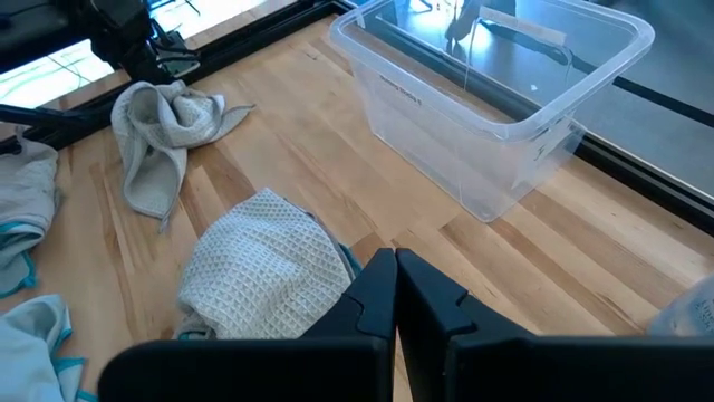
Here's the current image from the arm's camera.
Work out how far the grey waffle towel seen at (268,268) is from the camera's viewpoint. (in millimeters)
315 mm
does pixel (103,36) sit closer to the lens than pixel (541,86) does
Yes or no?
No
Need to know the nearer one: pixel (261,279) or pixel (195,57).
Pixel (261,279)
